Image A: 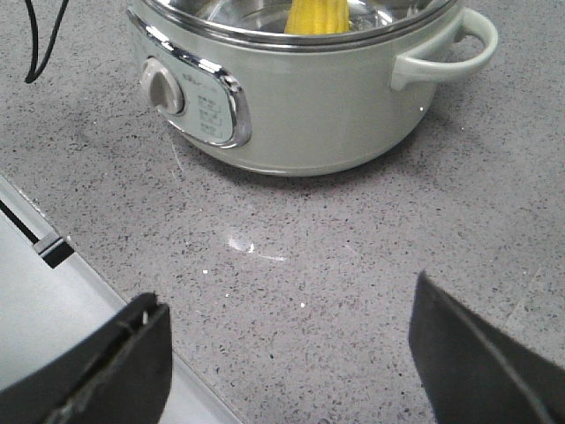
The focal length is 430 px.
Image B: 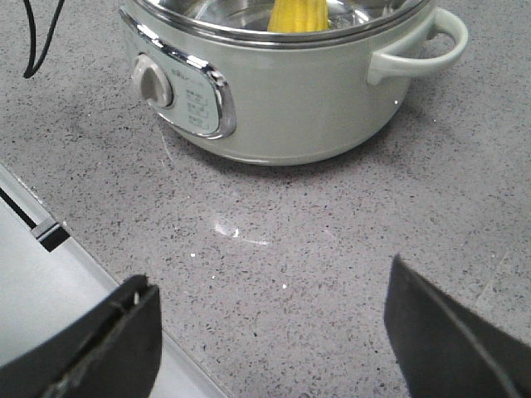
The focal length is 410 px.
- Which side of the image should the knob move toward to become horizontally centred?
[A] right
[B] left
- [A] right
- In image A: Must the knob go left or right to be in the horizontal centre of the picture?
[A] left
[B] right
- [B] right
